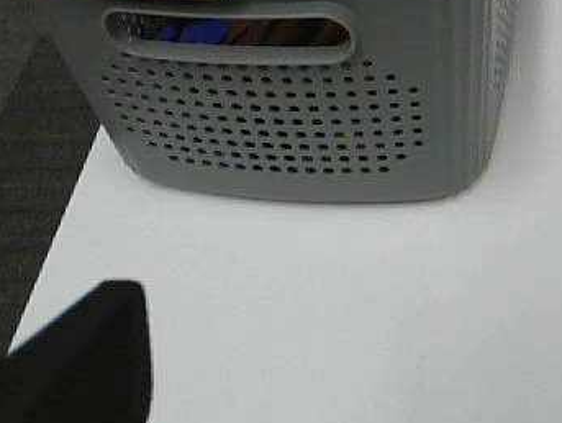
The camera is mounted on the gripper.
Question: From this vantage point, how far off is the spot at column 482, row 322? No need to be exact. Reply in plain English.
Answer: That's 415 millimetres.

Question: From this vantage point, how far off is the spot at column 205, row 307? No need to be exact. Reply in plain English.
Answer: That's 457 millimetres.

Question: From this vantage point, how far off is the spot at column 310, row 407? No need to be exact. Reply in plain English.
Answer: That's 409 millimetres.

